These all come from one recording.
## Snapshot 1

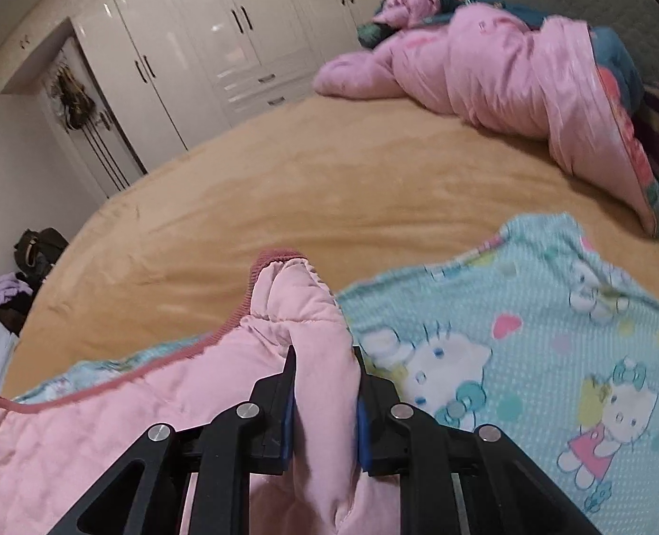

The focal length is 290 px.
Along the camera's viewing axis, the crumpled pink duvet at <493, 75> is thirty-five centimetres out.
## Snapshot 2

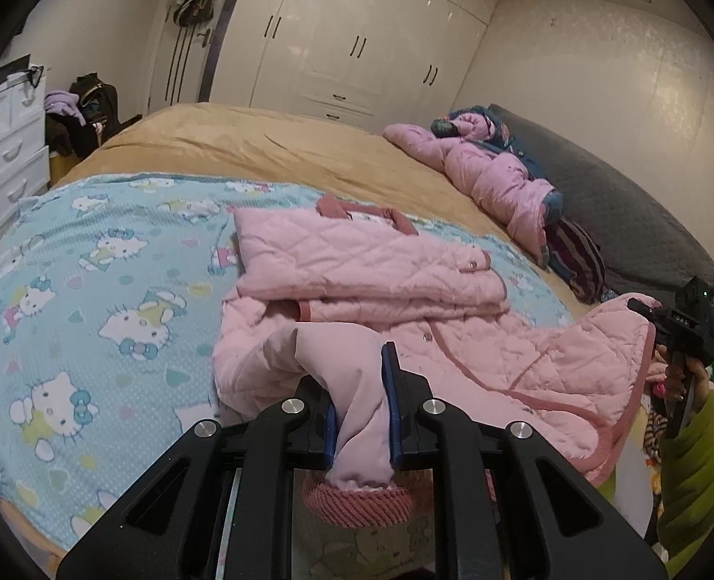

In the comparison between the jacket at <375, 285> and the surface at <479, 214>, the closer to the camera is the jacket at <375, 285>.
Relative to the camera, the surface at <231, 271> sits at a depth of thirty-nine centimetres.
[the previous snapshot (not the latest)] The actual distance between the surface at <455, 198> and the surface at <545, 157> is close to twenty-four centimetres.
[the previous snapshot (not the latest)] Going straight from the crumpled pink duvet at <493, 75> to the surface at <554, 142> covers sixteen centimetres.
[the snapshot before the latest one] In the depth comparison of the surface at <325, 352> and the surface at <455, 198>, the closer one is the surface at <325, 352>.
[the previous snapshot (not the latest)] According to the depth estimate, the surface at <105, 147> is one hundred ninety-eight centimetres from the camera.
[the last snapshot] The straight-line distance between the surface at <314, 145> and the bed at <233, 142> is thirty-five centimetres.
